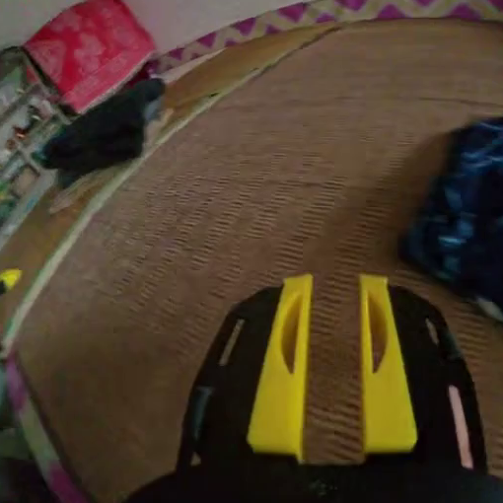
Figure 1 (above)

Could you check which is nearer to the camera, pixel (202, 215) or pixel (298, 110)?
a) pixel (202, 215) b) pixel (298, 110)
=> a
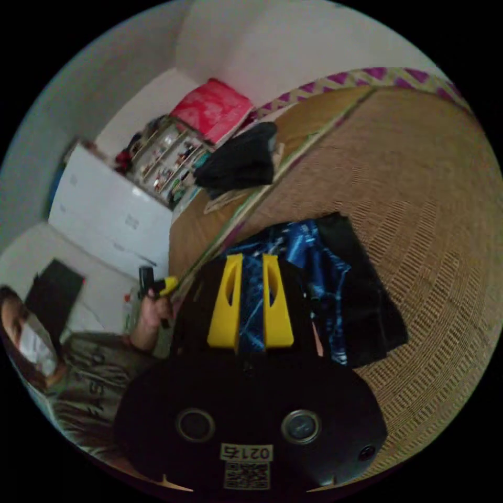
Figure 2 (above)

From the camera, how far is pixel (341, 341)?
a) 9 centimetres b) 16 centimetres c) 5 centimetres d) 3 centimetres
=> b
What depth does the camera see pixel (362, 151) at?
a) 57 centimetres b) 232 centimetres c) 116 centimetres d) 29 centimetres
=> d
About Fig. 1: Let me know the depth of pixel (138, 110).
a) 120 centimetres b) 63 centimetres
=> b
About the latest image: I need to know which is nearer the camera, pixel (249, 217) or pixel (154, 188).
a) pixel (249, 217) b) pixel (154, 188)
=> a
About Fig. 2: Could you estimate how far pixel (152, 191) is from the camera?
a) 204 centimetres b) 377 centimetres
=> a
